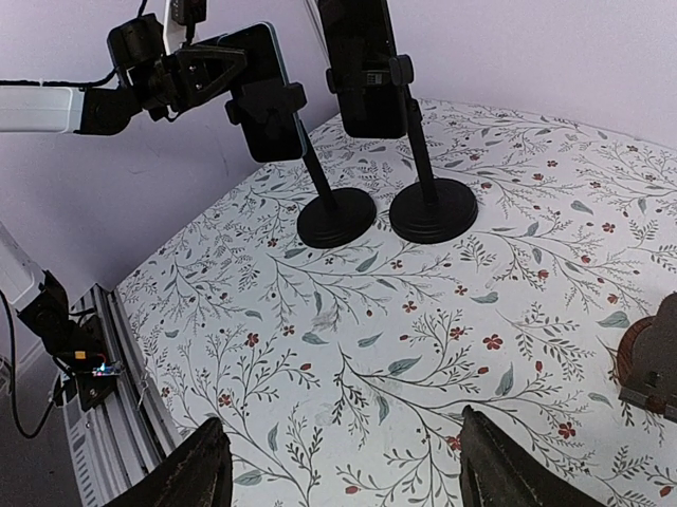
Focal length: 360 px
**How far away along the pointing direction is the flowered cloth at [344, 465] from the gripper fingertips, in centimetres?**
9.8 centimetres

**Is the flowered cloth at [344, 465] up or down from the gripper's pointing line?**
down

